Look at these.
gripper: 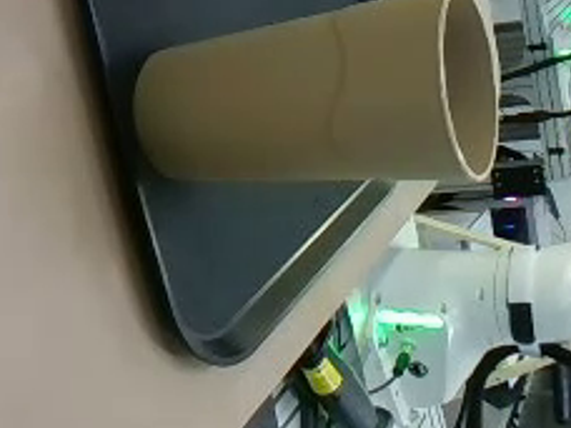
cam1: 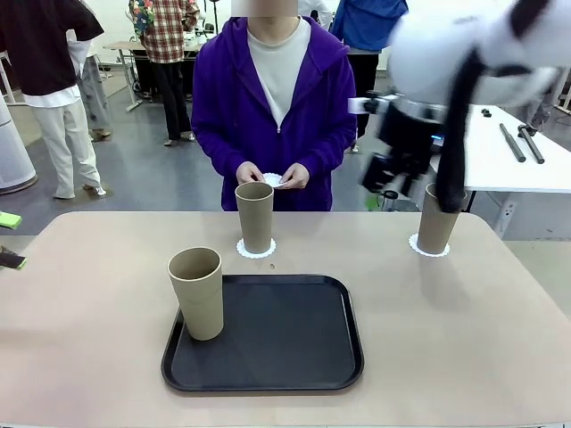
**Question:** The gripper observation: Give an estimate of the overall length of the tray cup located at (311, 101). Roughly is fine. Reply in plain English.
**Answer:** Somewhere around 171 mm.

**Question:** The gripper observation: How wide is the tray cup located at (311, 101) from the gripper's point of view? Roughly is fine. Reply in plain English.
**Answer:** Something like 73 mm.

